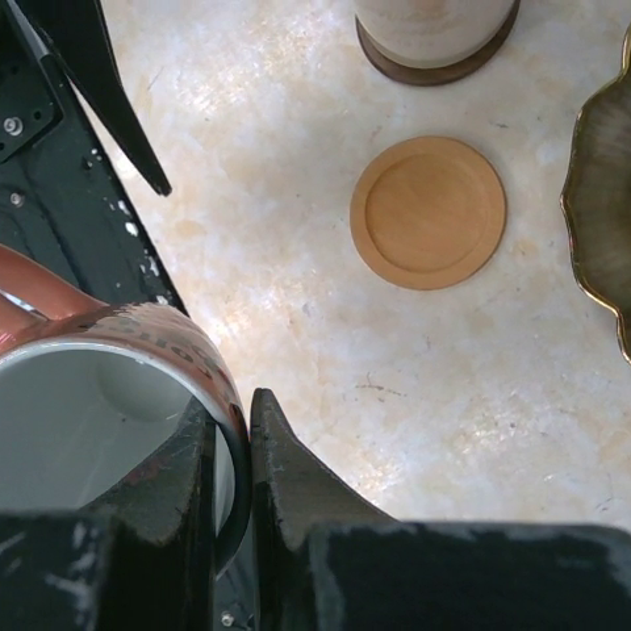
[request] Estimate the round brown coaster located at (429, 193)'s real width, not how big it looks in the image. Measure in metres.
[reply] Probably around 0.088 m.
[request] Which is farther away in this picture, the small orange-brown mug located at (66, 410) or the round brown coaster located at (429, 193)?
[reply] Farther: the round brown coaster
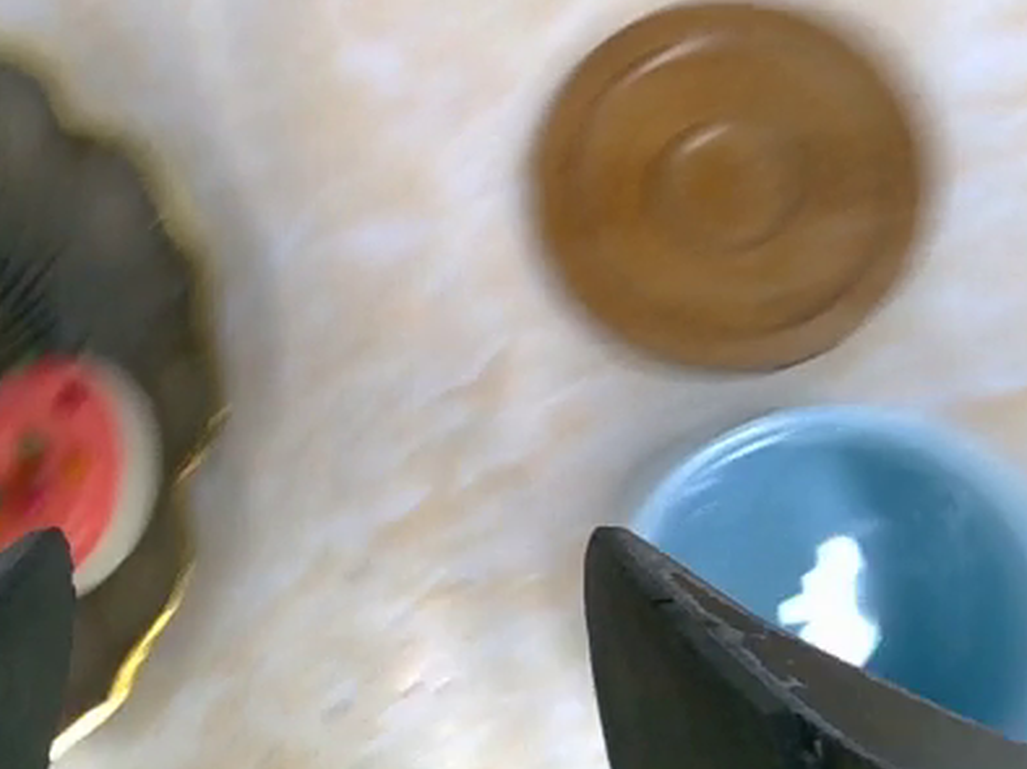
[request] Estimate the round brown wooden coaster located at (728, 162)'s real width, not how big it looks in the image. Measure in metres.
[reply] Probably around 0.105 m.
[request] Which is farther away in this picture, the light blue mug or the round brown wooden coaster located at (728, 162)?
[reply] Farther: the round brown wooden coaster
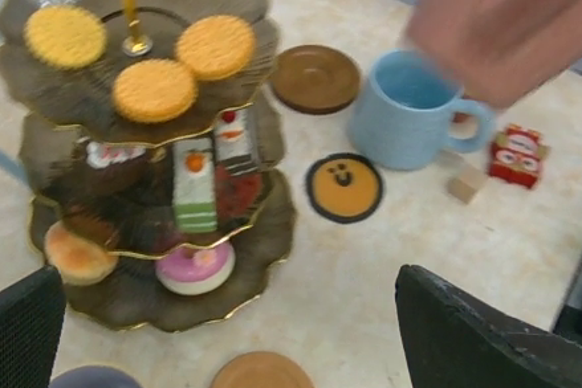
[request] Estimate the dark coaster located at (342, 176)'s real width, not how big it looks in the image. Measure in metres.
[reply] Probably around 0.083 m.
